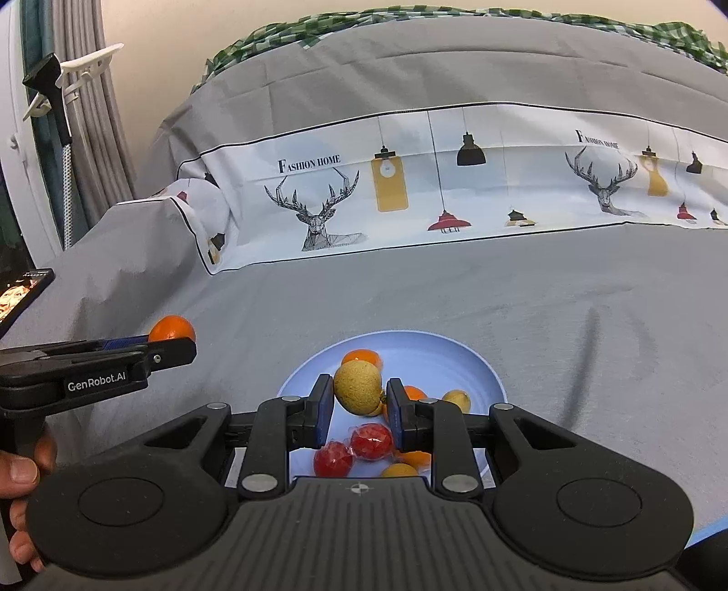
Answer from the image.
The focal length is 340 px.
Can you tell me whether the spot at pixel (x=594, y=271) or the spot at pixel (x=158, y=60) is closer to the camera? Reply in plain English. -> The spot at pixel (x=594, y=271) sits closer.
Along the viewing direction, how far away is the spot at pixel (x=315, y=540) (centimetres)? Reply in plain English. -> 4.3 centimetres or so.
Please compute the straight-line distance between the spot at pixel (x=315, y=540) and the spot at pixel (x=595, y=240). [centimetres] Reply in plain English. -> About 62.1 centimetres apart.
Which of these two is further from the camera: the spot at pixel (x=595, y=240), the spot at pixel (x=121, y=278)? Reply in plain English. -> I think the spot at pixel (x=595, y=240).
